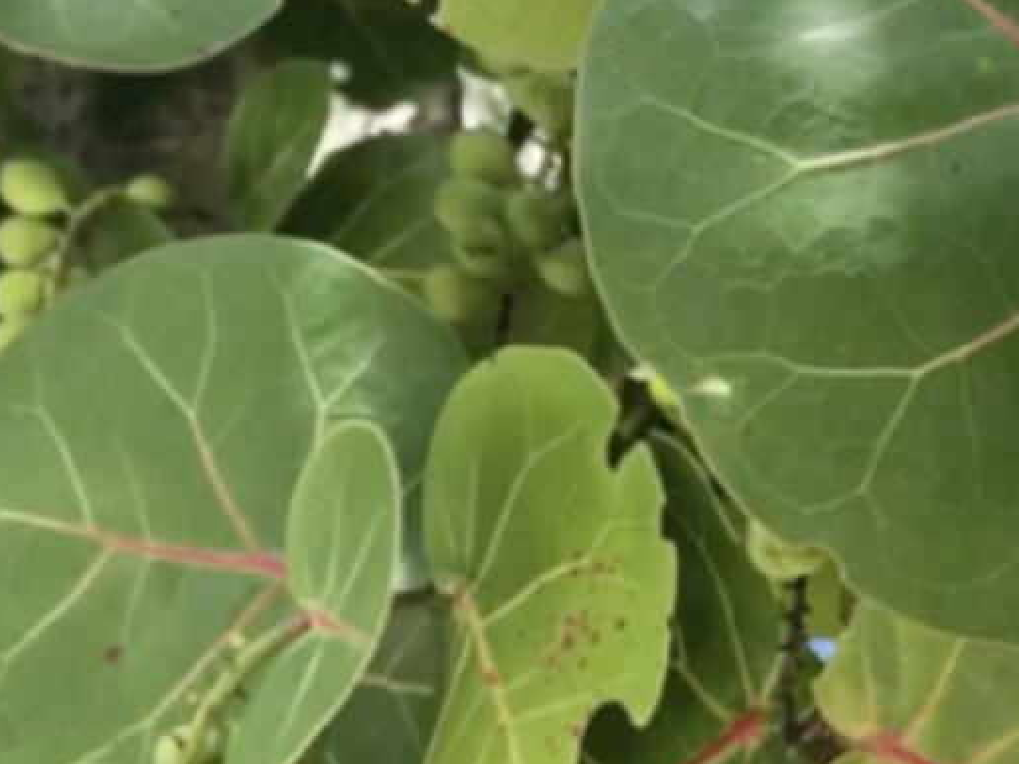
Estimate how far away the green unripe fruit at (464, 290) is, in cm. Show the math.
Opposite edges: (422, 296), (499, 296)
Actual span ≈ 2.7 cm
Span in the image = 499 - 422 = 77 px
Focal length ≈ 2510 px
Distance = focal length * actual span / span in the image = 2510 * 2.7 / 77 = 88.0 cm
